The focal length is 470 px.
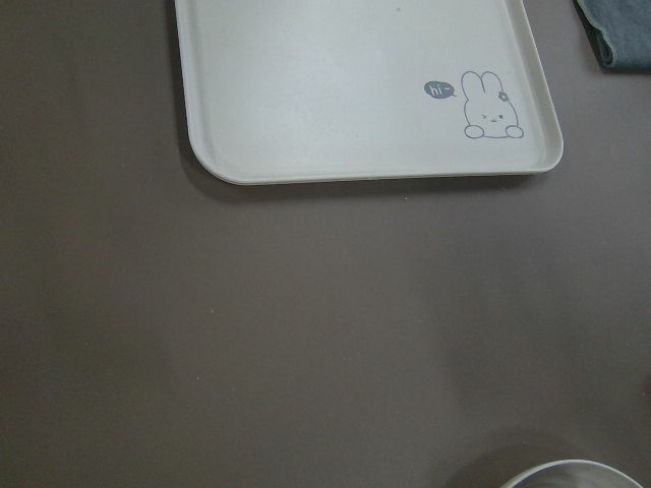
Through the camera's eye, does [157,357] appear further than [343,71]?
No

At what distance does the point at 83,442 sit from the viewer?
9.87 inches

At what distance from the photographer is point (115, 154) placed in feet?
0.967

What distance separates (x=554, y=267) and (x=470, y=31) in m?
0.219

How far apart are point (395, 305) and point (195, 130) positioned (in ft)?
0.584

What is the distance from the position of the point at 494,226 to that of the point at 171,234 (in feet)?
0.796

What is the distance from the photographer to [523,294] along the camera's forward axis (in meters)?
0.366

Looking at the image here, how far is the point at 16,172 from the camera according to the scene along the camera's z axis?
0.274m

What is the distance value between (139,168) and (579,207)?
353 mm

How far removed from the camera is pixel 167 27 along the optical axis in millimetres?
328

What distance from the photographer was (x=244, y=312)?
0.968ft

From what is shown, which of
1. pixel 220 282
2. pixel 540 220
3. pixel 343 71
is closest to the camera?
pixel 220 282

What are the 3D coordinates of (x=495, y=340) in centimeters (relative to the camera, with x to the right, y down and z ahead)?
(12.5, 6.8, 34.7)

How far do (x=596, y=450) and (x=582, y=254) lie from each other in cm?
15.3

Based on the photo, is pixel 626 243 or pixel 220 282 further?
pixel 626 243

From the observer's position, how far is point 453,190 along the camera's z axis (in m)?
0.369

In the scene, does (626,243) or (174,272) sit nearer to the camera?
(174,272)

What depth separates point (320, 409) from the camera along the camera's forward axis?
0.966ft

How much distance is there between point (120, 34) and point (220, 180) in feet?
0.394

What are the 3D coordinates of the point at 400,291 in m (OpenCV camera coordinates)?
(0.052, 0.031, 0.333)

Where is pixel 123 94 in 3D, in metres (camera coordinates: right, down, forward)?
(-0.131, -0.099, 0.306)

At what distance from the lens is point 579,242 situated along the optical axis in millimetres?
397

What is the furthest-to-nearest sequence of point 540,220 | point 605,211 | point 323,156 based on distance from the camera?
1. point 605,211
2. point 540,220
3. point 323,156
